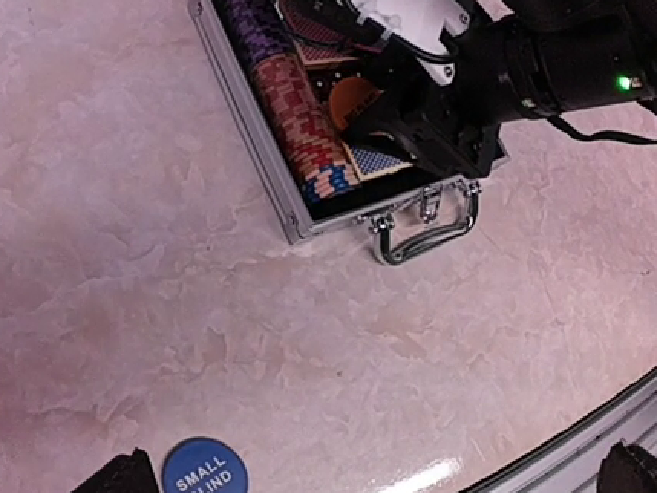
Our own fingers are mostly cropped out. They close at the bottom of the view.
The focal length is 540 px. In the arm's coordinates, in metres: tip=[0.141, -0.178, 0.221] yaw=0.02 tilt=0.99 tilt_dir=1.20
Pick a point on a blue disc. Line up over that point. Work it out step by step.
Blue disc: at (204, 475)
Going straight down, the gripper lands at: (177, 458)
Offset right in the image ≈ 0.016 m
Offset up in the image ≈ -0.009 m
Image right, in the arm's axes = (cos(yaw), sin(yaw)) = (cos(0.02), sin(0.02)) = (1.000, 0.020)
Image up, in the arm's axes = (-sin(yaw), cos(yaw)) = (-0.020, 1.000)
Move = offset right × image right + offset up × image up = 0.016 × (1.000, 0.020) + (-0.009) × (-0.020, 1.000) = (0.016, -0.009) m
Goal = tip + move = (0.141, -0.178) + (0.016, -0.009) = (0.157, -0.187) m
Distance to move = √(0.016² + (-0.009)²) = 0.018 m
Lined up before moving (within 0.02 m)? 0.018 < 0.02, so yes
